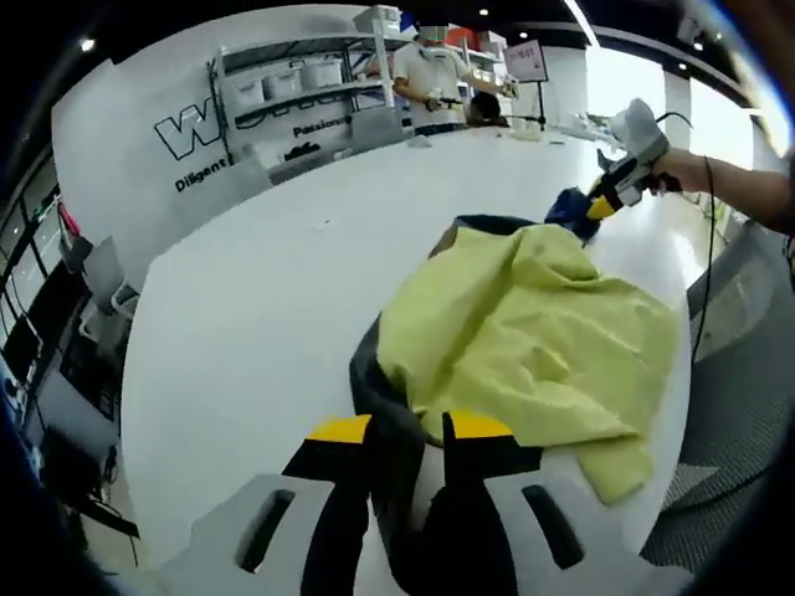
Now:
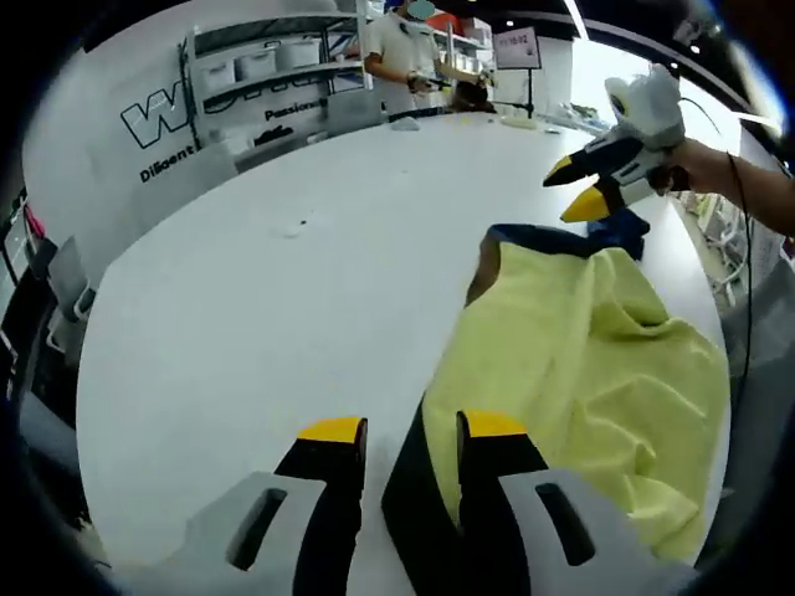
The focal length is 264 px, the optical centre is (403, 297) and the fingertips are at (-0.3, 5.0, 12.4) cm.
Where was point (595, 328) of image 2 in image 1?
[517, 280]
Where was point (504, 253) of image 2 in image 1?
[460, 235]
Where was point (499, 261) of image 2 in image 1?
[454, 240]
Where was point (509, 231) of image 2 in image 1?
[470, 219]
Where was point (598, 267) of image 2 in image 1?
[523, 237]
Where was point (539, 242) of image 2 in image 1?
[493, 226]
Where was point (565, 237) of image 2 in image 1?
[517, 222]
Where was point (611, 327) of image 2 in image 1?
[534, 279]
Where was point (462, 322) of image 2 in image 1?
[405, 286]
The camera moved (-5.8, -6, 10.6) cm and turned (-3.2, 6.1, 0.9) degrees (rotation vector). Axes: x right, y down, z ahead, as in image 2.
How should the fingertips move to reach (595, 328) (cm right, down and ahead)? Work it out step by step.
Same point in image 1: (517, 280)
Lens distortion: too large to triangulate
Depth by eye ≈ 16.7 cm
Right of the camera ≈ 15.2 cm
Down from the camera ≈ 2.4 cm
Offset = (right, down, depth) − fingertips = (15.2, 2.4, 16.7) − (-0.3, 5.0, 12.4) = (15.5, -2.6, 4.3) cm
Between the fingers? no
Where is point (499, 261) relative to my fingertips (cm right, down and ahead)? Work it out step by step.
Same point in image 1: (454, 240)
Lens distortion: small
With the camera's turn undone = (454, 240) rotated by (3.2, -6.1, -0.9) degrees = (425, 225)
Shift in x = 425 − 499 = -74 px
Pixels from centre = 425 − 403 = 22 px
Depth = (focal length × move right − pixels from centre × move ahead) / shift = (264 × (-5.8) − 22 × 10.6) / (-74) = (-1531.2 − 233.2) / (-74) = -1764.4 / (-74) = 23.8 cm
Right of the camera ≈ 9.2 cm
Down from the camera ≈ -3.4 cm
Offset = (right, down, depth) − fingertips = (9.2, -3.4, 23.8) − (-0.3, 5.0, 12.4) = (9.5, -8.4, 11.4) cm
Between the fingers? no
